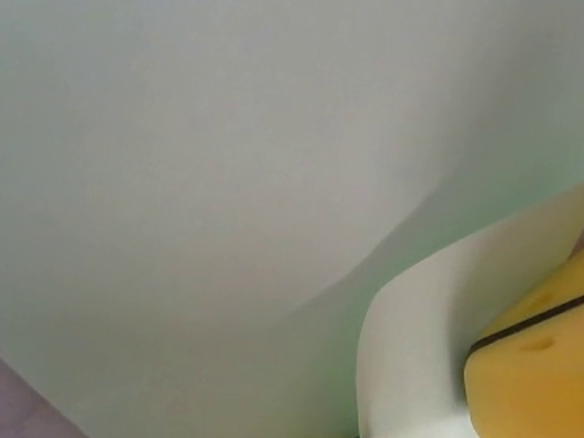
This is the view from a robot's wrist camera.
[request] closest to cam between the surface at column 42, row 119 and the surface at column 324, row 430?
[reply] It's the surface at column 42, row 119.
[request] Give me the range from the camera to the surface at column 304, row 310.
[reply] I'd estimate 8.6 cm.
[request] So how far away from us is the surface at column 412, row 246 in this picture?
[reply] Roughly 9.2 cm.
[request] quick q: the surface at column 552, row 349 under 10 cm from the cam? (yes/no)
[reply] Yes.
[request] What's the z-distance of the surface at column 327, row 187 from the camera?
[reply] About 8.5 cm from the camera.
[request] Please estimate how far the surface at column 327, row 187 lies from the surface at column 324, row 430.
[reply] ~3.5 cm
